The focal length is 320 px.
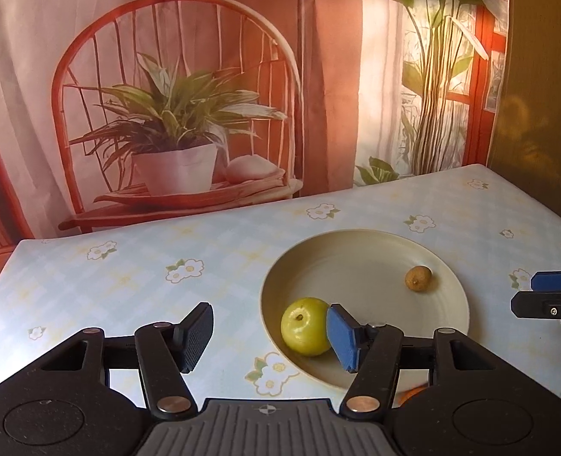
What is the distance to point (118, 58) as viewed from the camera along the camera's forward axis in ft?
1.232

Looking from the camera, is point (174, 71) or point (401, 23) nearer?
point (174, 71)

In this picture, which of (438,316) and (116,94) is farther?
(116,94)

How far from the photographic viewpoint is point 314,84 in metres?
0.485

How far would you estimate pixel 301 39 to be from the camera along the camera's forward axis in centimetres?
43.3

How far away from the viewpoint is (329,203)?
454 mm

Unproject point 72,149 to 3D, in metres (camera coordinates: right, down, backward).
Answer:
(-0.336, -0.130, -0.432)

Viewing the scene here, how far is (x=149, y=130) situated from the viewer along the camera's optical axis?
1.494ft

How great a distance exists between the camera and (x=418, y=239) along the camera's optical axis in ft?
1.242

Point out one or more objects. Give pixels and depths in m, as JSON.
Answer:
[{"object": "table", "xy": [137, 270], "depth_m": 0.351}, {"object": "cream plate", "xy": [365, 240], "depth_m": 0.349}, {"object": "green apple", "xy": [306, 332], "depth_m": 0.233}, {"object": "printed backdrop", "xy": [172, 73], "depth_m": 0.414}, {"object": "small brown fruit", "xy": [418, 279], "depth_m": 0.291}]

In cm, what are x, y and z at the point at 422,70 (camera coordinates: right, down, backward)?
(27.0, -29.6, -51.4)

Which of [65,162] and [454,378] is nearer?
[454,378]

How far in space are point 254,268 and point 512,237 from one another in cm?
35.9

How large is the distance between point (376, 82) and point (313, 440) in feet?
1.888

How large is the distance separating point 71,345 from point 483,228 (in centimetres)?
46.9

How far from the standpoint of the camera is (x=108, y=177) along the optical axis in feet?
1.581

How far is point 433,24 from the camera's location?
45.7cm

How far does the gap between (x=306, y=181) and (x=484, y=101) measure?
0.464 m
